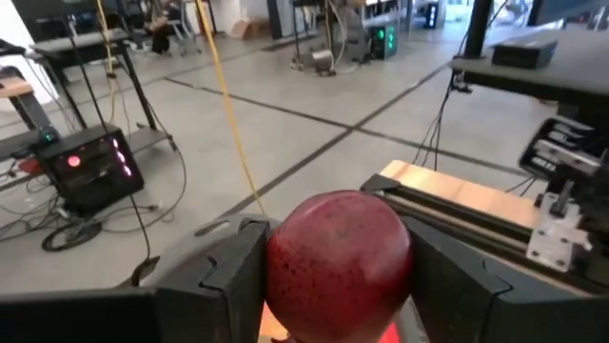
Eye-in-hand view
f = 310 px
**Along the viewing direction, how far away is the dark red round fruit located at 339,265? Tell me briefly.**
Depth: 0.08 m.

**In this picture, how far from the camera is the point at 310,131? Tell me briefly.**
Depth: 2.95 m.

**Find the depth of the point at 144,249. Answer in a sentence.**
The point at 144,249 sits about 1.77 m away.

**What distance separates the point at 323,47 from the camera? Tell me briefly.**
4.80 m.

**please estimate depth for the point at 304,93
Answer in a sentence.**
That's 3.81 m.

**Camera distance of the point at 107,138? Tell me briefly.**
About 2.05 m from the camera.

**what depth is the point at 350,177 at
Tell me briefly.**
About 2.27 m from the camera.

**Find the distance between the point at 435,87 and the camera. Tell me briefly.**
Roughly 3.57 m.

